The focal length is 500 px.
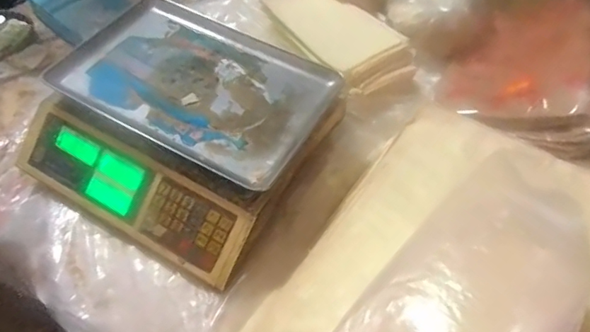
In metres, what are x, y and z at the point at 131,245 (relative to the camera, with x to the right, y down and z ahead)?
(-0.203, 0.099, 0.603)

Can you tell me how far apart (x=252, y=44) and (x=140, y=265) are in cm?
34.0

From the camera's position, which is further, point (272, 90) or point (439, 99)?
point (439, 99)

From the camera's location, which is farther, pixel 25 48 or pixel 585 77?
pixel 25 48

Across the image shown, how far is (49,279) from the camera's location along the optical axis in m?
0.569

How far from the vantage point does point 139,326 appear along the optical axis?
1.806 feet

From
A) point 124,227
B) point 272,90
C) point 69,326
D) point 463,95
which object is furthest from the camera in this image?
point 463,95

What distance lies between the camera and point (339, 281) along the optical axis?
0.531 metres

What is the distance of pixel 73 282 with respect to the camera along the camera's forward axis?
57.1 cm

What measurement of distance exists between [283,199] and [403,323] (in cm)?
28.6

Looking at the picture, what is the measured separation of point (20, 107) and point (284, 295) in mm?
553

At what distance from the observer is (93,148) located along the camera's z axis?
0.619 meters

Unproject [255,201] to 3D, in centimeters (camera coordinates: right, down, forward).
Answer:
(-4.7, 4.2, 58.0)

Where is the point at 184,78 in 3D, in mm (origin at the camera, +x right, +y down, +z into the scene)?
(-148, -116, 663)

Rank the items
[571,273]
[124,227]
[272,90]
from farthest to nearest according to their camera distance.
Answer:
[272,90]
[124,227]
[571,273]

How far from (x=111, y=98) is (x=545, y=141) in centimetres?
56.5

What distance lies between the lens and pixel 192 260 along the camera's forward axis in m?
0.575

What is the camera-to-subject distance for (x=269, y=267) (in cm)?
61.4

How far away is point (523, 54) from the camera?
0.800 m

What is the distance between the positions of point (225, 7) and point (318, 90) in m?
0.339

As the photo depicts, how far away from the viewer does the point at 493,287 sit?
0.386 m

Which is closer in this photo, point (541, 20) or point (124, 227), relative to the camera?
point (124, 227)

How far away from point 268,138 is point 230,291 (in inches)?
7.39
